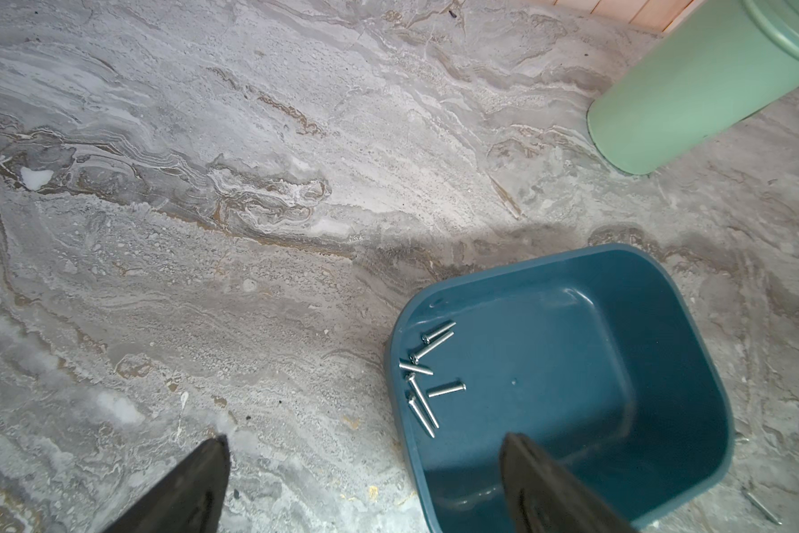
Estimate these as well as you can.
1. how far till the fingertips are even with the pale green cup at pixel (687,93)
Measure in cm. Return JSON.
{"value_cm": 25}
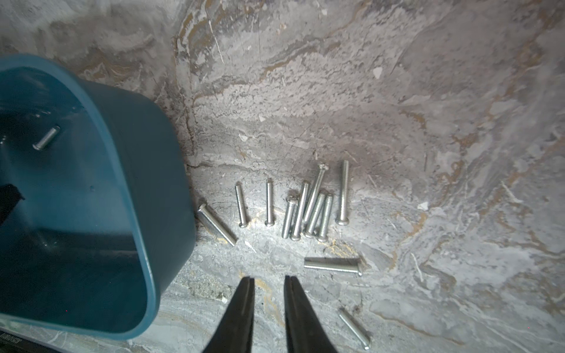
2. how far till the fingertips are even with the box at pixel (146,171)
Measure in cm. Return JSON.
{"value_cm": 4}
